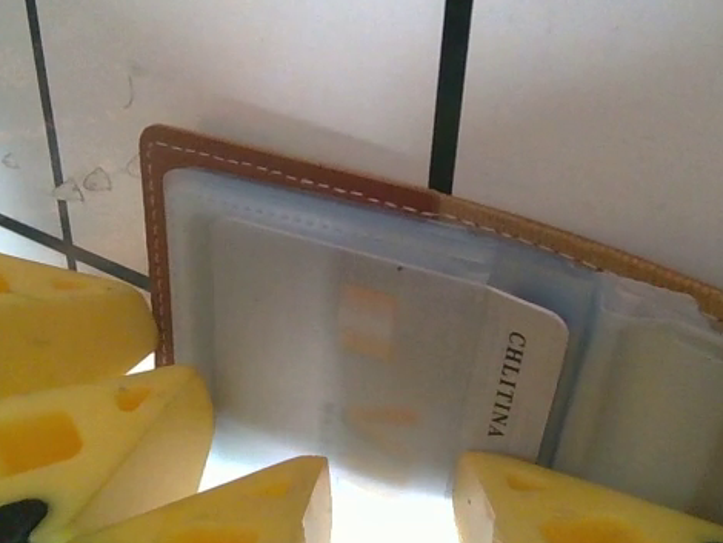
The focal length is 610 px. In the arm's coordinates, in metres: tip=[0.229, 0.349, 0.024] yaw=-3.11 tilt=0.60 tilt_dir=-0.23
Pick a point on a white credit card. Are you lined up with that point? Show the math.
White credit card: pixel (382, 366)
Where the gripper would land, going straight down: (405, 478)
Error right in the image ≈ -0.002 m
Error up in the image ≈ 0.019 m
Image right, in the arm's axes = (cos(yaw), sin(yaw)) = (cos(-3.11), sin(-3.11)) = (-1.000, -0.032)
Image up, in the arm's axes = (-sin(yaw), cos(yaw)) = (0.032, -1.000)
Move = error right · image right + error up · image up = -0.002 · (-1.000, -0.032) + 0.019 · (0.032, -1.000) = (0.003, -0.019) m
New position = tip + move = (0.229, 0.349) + (0.003, -0.019) = (0.232, 0.330) m
Distance to move = √(0.003² + (-0.019)²) = 0.019 m
Lined up (within 0.02 m)? 0.019 < 0.02, so yes
